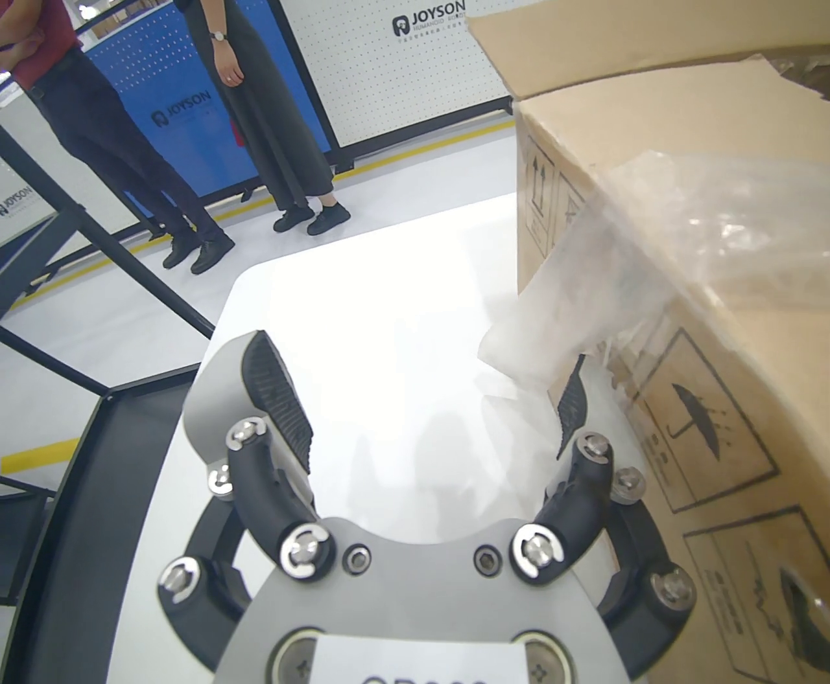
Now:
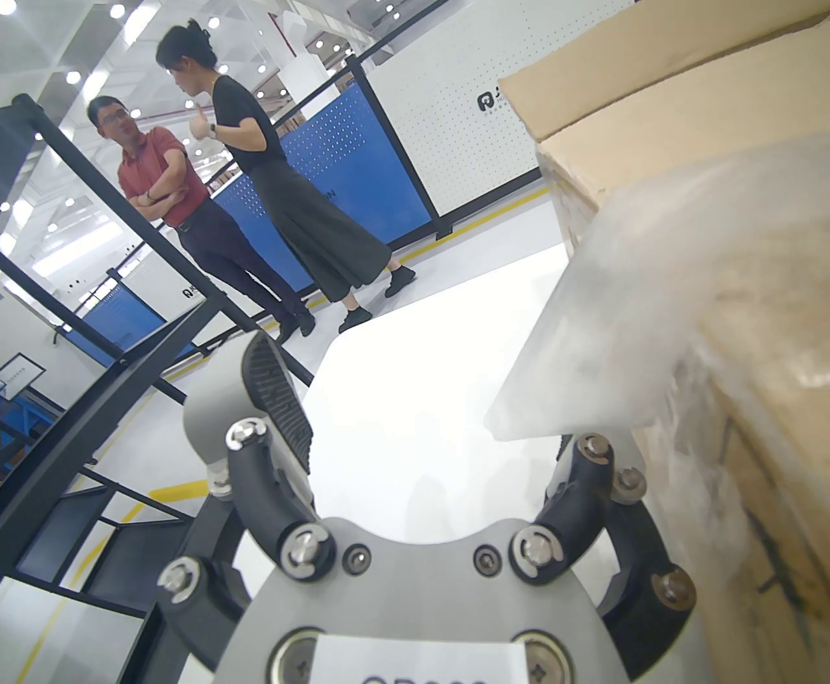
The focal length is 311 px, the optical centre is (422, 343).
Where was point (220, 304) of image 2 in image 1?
[77, 222]
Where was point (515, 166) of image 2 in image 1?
[425, 108]
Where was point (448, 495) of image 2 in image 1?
[401, 427]
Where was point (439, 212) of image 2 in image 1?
[340, 143]
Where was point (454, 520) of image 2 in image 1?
[409, 447]
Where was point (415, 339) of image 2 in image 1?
[347, 281]
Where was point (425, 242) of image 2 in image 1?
hidden
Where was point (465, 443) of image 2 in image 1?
[412, 381]
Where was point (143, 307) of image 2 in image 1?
out of view
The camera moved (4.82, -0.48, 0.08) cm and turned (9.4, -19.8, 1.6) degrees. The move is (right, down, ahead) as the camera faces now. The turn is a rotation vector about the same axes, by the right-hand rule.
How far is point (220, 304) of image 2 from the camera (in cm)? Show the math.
Match in image 1: (77, 222)
Lens distortion: too large to triangulate
Depth by eye ≈ 51.4 cm
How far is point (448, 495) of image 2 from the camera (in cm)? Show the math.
Match in image 1: (401, 427)
Lens distortion: small
With the camera's turn undone = (401, 427) rotated by (-9.4, 19.8, -1.6) degrees = (517, 489)
Disparity in x = 517 − 448 = 69 px
Pixels from centre = 517 − 422 = 95 px
Depth = (focal length × move right − pixels from centre × move ahead) ÷ disparity = (311 × 4.82 − 95 × 0.08) ÷ 69 = (1499.02 − 7.6) ÷ 69 = 1491.42 ÷ 69 = 21.6 cm
